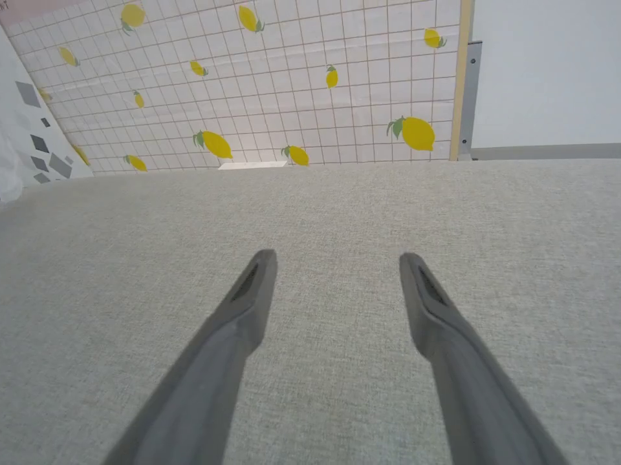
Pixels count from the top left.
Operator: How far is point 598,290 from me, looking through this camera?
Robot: ~6.6 in
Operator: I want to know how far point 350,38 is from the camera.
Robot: ~27.9 in
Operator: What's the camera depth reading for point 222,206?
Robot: ~12.6 in
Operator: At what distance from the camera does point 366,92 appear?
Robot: ~30.3 in
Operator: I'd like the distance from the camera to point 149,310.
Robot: ~8.5 in
